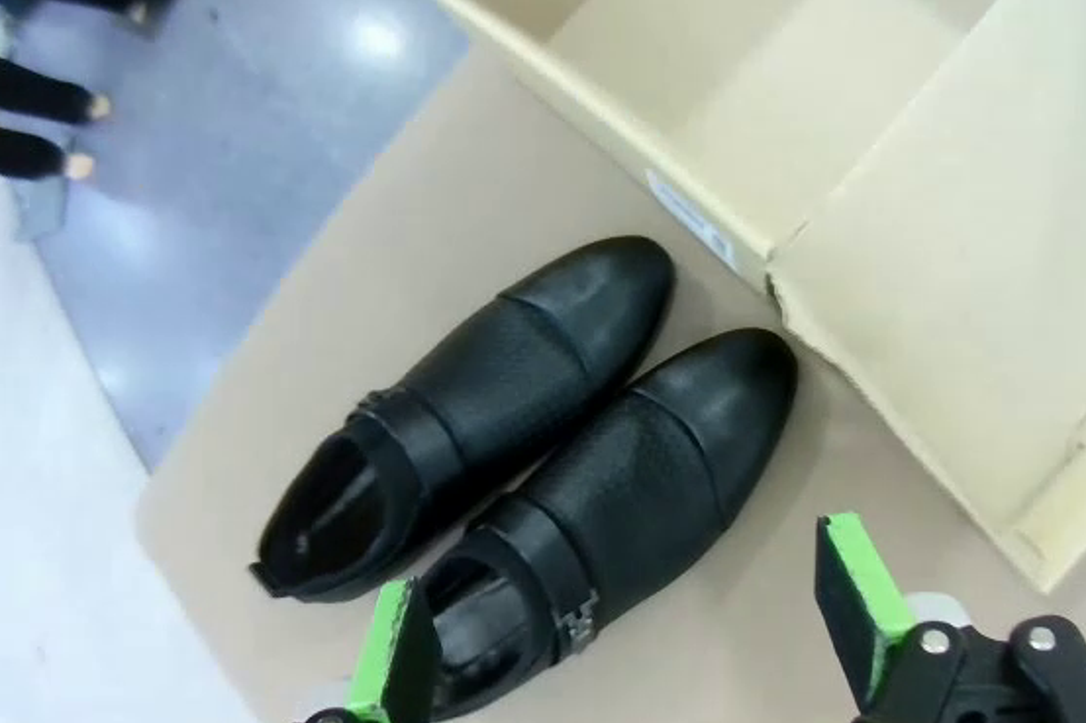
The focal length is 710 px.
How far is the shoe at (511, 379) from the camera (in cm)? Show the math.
Actual size ≈ 27.5 cm
Endpoints: (259, 581), (667, 256)
Size in the image = sqrt((667 - 259)^2 + (581 - 256)^2) = 522 px
Depth = focal length * actual size / size in the image = 710 * 27.5 / 522 = 37.4 cm
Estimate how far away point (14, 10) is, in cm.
235.2
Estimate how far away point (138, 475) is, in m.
1.823
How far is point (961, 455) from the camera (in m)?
0.274
